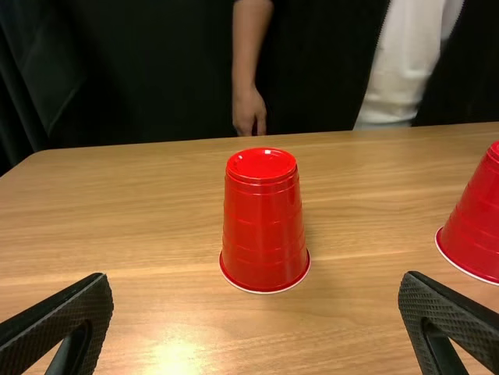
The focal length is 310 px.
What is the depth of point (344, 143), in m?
0.57
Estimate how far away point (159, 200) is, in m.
0.43
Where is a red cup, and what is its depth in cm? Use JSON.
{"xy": [263, 255], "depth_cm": 24.8}
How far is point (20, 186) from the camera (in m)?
0.48
